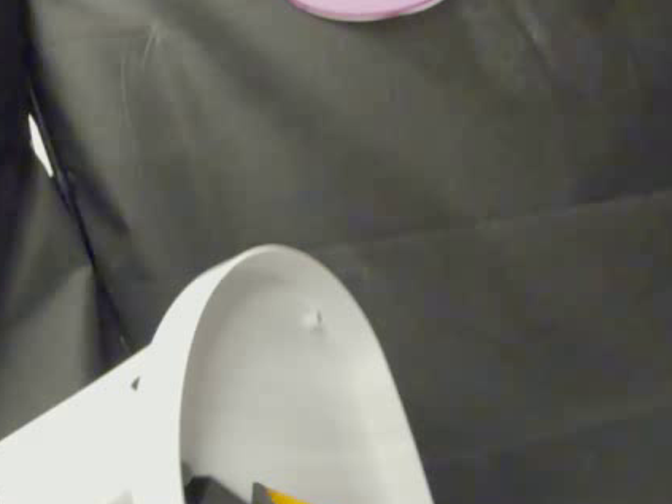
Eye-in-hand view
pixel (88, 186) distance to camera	59.5 cm
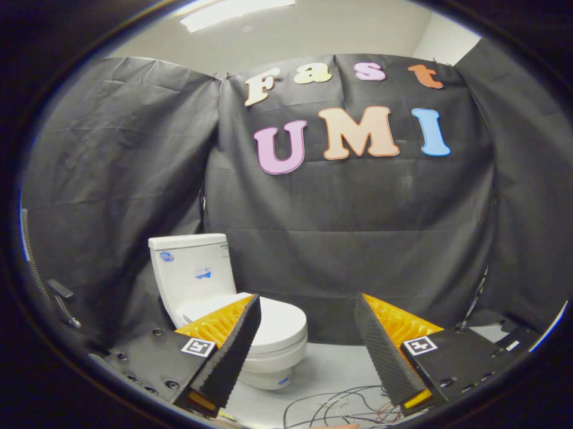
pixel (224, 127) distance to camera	103.1 cm
